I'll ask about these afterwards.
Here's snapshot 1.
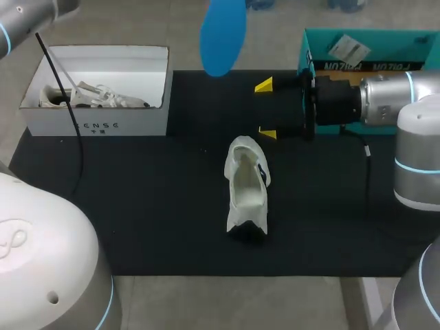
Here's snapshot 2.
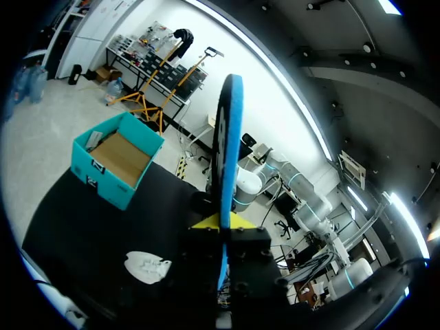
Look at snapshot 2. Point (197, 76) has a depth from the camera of 8 feet.
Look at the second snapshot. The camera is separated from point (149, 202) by 2 feet.
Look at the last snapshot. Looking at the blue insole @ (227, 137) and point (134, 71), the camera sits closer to the blue insole @ (227, 137).
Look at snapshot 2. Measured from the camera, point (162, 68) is 7 feet away.
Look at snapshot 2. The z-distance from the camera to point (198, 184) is 8 feet.
